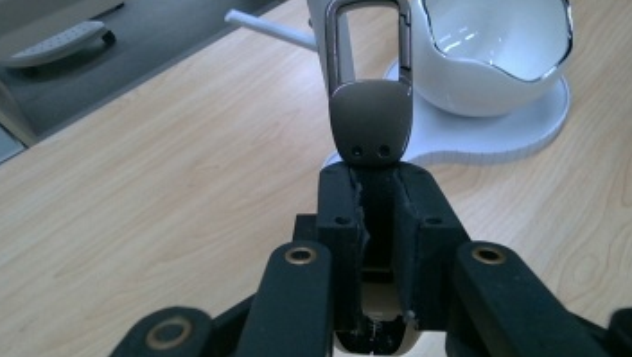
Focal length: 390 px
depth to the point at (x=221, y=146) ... 38.4 cm.
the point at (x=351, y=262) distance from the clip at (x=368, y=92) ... 4.9 cm.
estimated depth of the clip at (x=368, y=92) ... 10.7 cm.
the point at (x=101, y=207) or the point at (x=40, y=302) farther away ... The point at (x=101, y=207).
